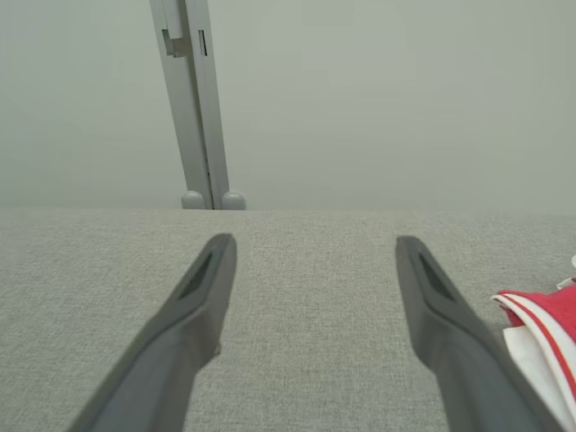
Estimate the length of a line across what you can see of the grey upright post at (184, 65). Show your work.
Real span ≈ 7.9 cm
Edge pixels: (163, 69), (214, 61)
Span in pixels = √((214 − 163)² + (69 − 61)²) = 52 px
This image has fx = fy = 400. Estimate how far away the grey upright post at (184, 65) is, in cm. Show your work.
Depth = focal length × real span / span in pixels = 400 × 7.9 / 52 = 60.8 cm
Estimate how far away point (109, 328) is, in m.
0.273
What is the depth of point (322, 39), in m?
0.584
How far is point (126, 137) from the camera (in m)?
0.664
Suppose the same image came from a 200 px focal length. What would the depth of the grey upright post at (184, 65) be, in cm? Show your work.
Depth = focal length × real span / span in pixels = 200 × 7.9 / 52 = 30.4 cm
